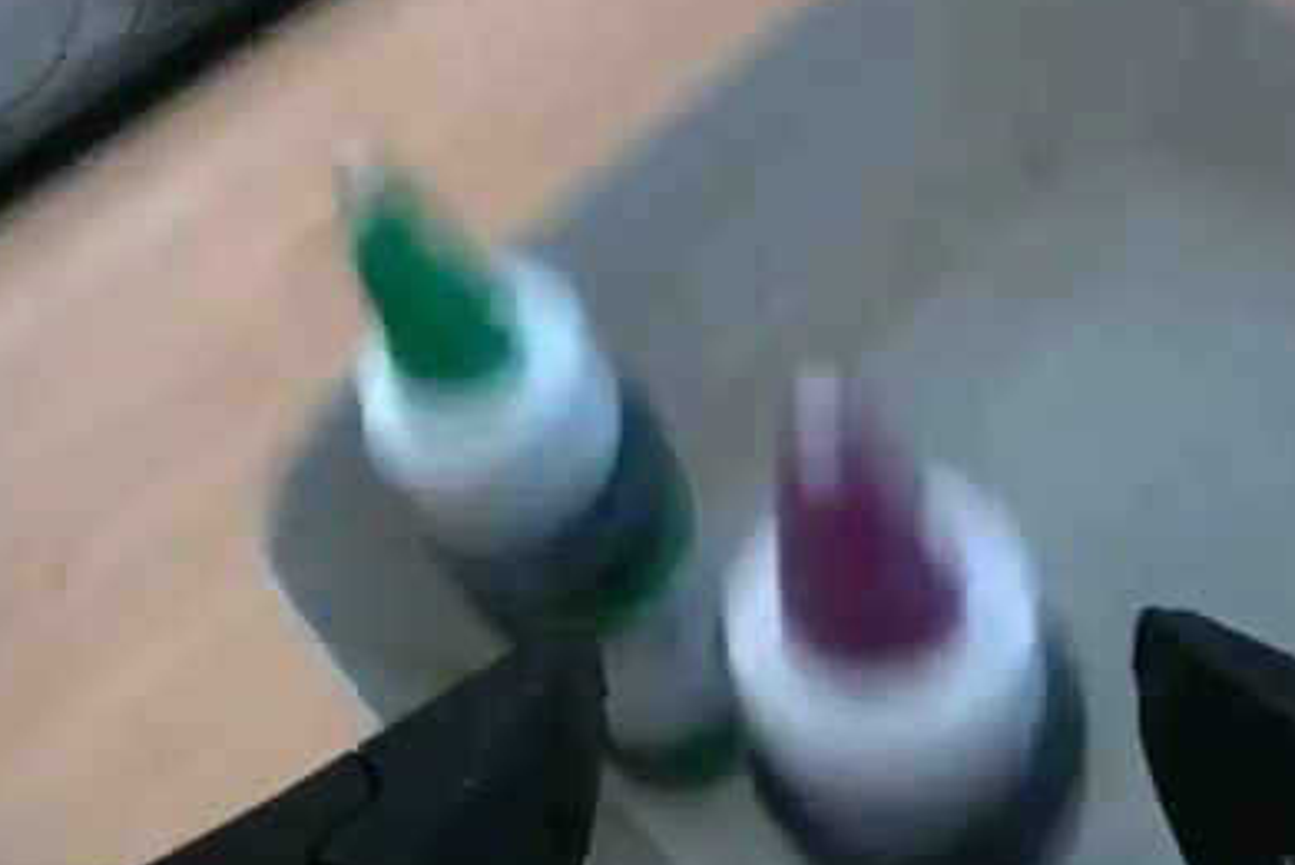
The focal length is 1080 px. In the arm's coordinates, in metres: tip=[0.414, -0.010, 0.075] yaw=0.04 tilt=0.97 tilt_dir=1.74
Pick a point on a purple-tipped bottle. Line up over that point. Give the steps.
Purple-tipped bottle: at (905, 661)
Going straight down, the gripper lands at: (862, 644)
Offset right in the image ≈ 0.005 m
Offset up in the image ≈ -0.010 m
Image right, in the arm's axes = (cos(yaw), sin(yaw)) = (cos(0.04), sin(0.04)) = (0.999, 0.040)
Image up, in the arm's axes = (-sin(yaw), cos(yaw)) = (-0.040, 0.999)
Move = offset right × image right + offset up × image up = 0.005 × (0.999, 0.040) + (-0.010) × (-0.040, 0.999) = (0.005, -0.010) m
Goal = tip + move = (0.414, -0.010) + (0.005, -0.010) = (0.419, -0.020) m
Distance to move = √(0.005² + (-0.010)²) = 0.011 m
Lined up already (within 0.02 m)? 0.011 < 0.02, so yes
